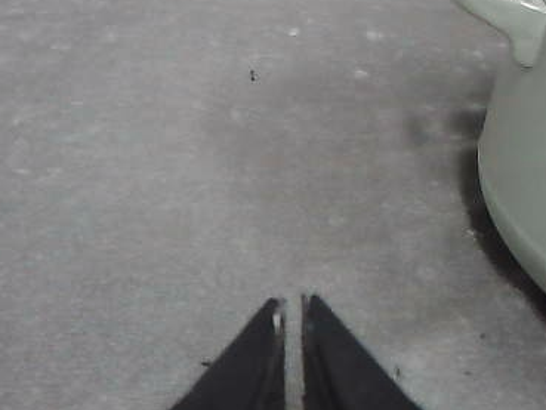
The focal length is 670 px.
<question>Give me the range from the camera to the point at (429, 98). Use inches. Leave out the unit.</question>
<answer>17.8</answer>
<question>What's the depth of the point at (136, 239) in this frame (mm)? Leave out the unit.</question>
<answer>324</answer>
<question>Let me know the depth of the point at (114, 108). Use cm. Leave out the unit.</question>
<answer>42.5</answer>
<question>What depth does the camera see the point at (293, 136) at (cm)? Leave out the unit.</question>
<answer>40.5</answer>
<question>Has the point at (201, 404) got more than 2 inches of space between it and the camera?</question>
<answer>yes</answer>
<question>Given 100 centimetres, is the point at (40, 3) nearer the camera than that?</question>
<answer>yes</answer>
